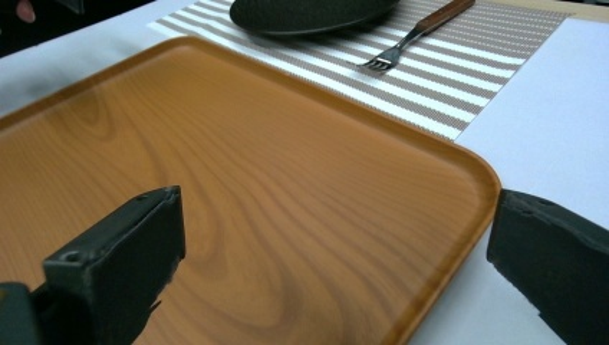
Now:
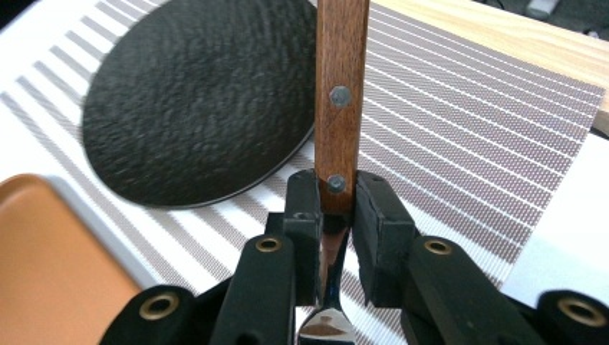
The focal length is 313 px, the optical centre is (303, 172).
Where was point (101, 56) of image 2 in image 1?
[233, 4]
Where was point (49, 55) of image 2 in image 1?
[194, 5]
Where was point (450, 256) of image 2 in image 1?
on the gripper
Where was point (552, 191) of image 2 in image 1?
[548, 35]
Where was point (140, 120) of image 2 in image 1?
[267, 16]
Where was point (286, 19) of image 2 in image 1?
out of view
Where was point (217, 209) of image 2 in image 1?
[321, 50]
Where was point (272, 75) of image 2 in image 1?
out of view
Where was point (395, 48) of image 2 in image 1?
out of view
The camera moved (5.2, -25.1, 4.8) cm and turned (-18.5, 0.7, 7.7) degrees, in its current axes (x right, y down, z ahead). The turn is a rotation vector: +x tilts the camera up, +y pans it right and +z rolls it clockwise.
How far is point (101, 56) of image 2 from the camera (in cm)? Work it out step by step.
In image 1: (233, 4)
Lens distortion: small
Without the rotation = (233, 4) rotated by (18.5, -0.7, -7.7) degrees = (173, -145)
Disparity in y = -145 − 56 = -201 px
Pixels from centre = -145 − 172 = -317 px
Depth = (focal length × move down − pixels from centre × move ahead) / disparity = (313 × (-25.1) − (-317) × 4.8) / (-201) = (-7856.3 − (-1521.6)) / (-201) = -6334.7 / (-201) = 31.5 cm
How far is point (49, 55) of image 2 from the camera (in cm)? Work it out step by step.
In image 1: (194, 5)
Lens distortion: small
Without the rotation = (194, 5) rotated by (18.5, -0.7, -7.7) degrees = (124, -136)
Disparity in y = -136 − 55 = -191 px
Pixels from centre = -136 − 172 = -308 px
Depth = (focal length × move down − pixels from centre × move ahead) / disparity = (313 × (-25.1) − (-308) × 4.8) / (-191) = (-7856.3 − (-1478.4)) / (-191) = -6377.9 / (-191) = 33.4 cm
